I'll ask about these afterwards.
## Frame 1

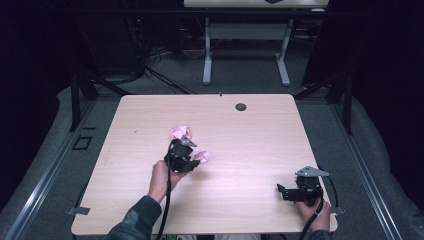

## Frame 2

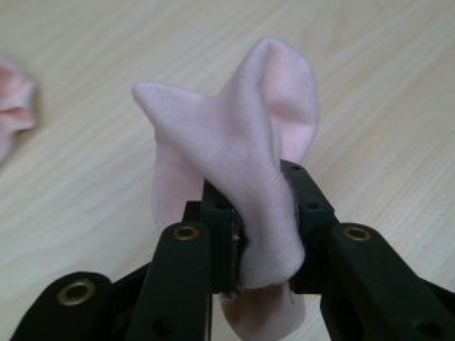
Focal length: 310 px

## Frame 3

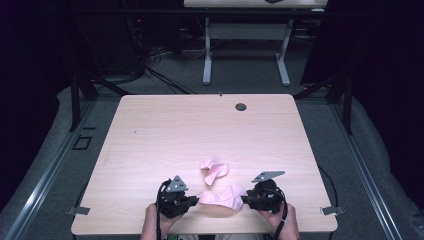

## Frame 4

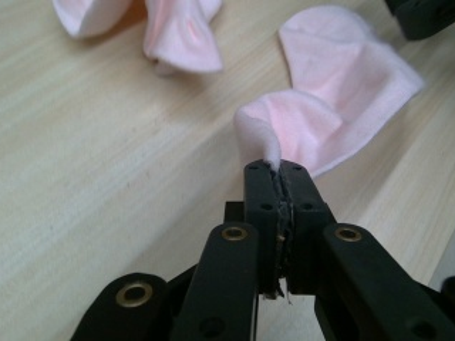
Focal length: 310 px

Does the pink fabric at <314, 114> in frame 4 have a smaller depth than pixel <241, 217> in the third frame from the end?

nope

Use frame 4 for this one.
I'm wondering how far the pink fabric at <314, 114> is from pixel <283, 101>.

0.8 inches

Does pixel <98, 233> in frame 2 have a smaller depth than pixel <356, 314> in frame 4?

nope

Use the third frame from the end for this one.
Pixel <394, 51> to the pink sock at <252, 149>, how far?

7.3 inches

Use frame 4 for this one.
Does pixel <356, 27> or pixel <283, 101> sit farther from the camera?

pixel <356, 27>

